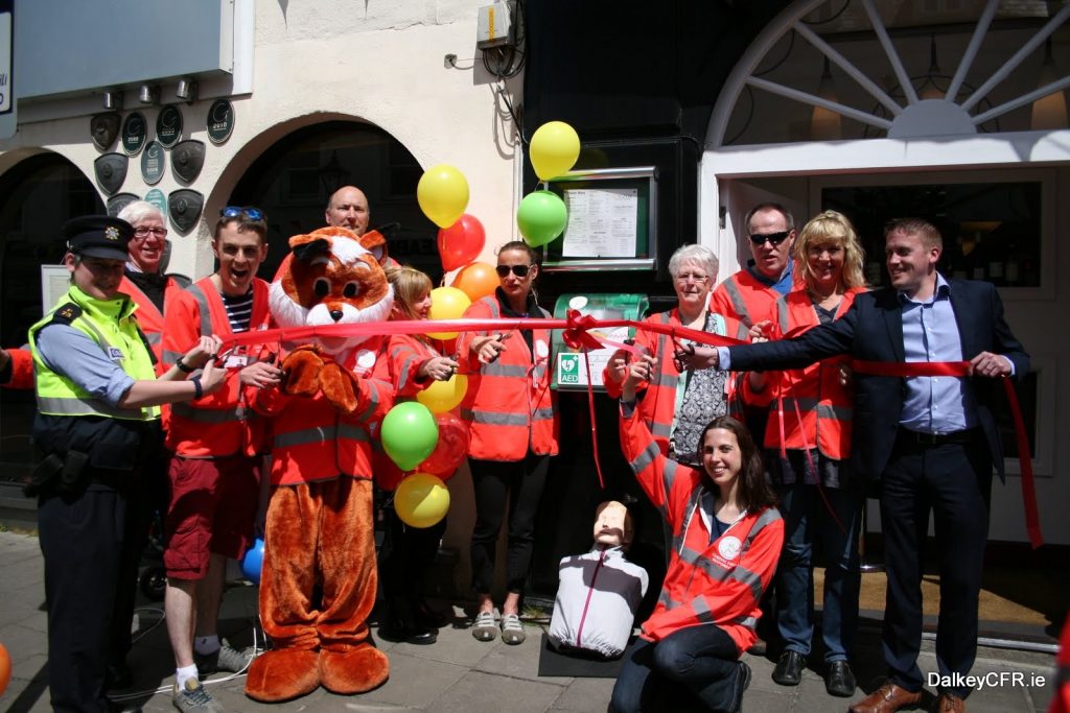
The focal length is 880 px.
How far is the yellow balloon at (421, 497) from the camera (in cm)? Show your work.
Opposite edges: (393, 500), (450, 500)
Real span ≈ 26.7 cm
Span in pixels = 450 - 393 = 57 px
Depth = focal length × real span / span in pixels = 880 × 26.7 / 57 = 412.2 cm
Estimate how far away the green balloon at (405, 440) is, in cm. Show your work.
Opposite edges: (408, 400), (408, 472)
Real span ≈ 31.1 cm
Span in pixels = 472 - 400 = 72 px
Depth = focal length × real span / span in pixels = 880 × 31.1 / 72 = 380.1 cm
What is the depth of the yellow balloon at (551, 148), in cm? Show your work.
Opposite edges: (550, 121), (550, 180)
Real span ≈ 30.3 cm
Span in pixels = 180 - 121 = 59 px
Depth = focal length × real span / span in pixels = 880 × 30.3 / 59 = 451.9 cm
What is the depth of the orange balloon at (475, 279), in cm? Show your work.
Opposite edges: (495, 266), (469, 299)
Real span ≈ 21.8 cm
Span in pixels = √((495 - 469)² + (299 - 266)²) = 42 px
Depth = focal length × real span / span in pixels = 880 × 21.8 / 42 = 456.8 cm
